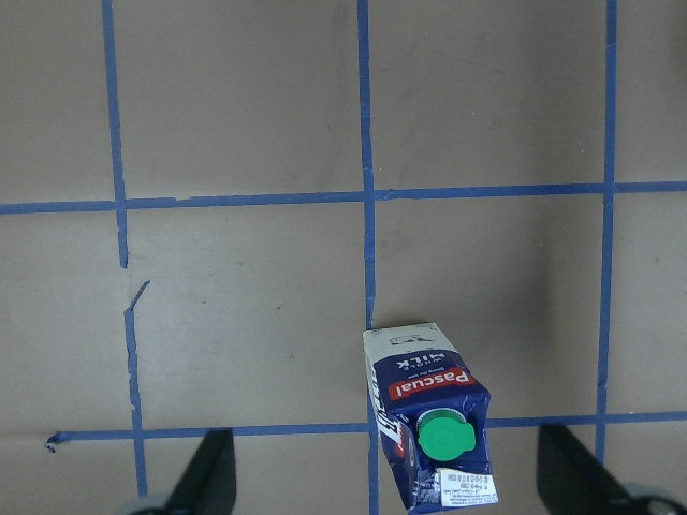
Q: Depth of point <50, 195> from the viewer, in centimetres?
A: 49 centimetres
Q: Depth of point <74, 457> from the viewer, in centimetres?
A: 52 centimetres
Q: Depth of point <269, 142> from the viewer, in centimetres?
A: 48 centimetres
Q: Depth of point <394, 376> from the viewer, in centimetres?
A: 36 centimetres
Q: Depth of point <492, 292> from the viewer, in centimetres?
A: 50 centimetres
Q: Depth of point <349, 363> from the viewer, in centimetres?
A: 51 centimetres
